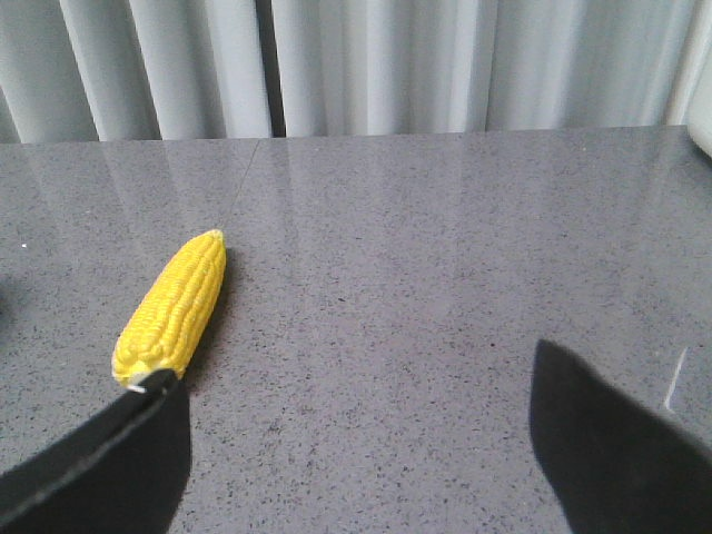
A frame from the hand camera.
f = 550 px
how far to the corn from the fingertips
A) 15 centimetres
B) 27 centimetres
B) 27 centimetres

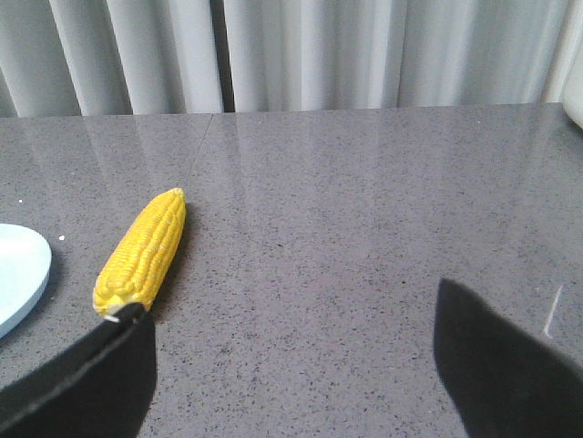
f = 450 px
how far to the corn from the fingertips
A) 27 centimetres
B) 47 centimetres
A) 27 centimetres

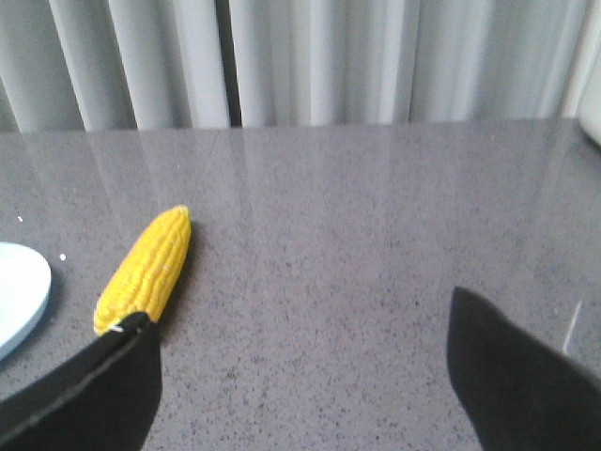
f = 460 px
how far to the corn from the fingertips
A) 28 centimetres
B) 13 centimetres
A) 28 centimetres

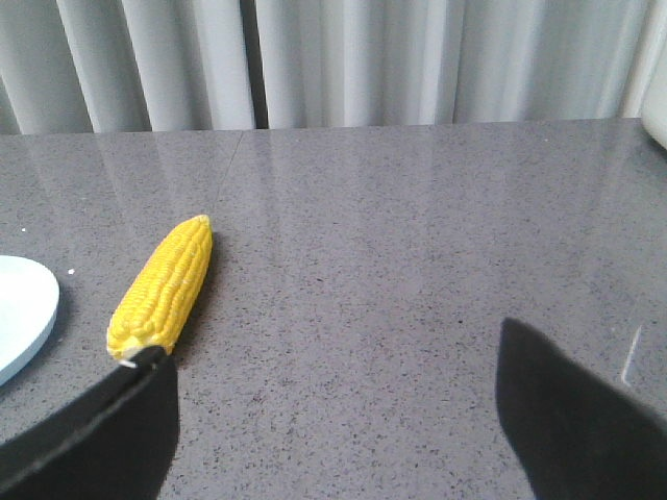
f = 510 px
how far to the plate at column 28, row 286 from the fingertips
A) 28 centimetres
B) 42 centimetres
B) 42 centimetres

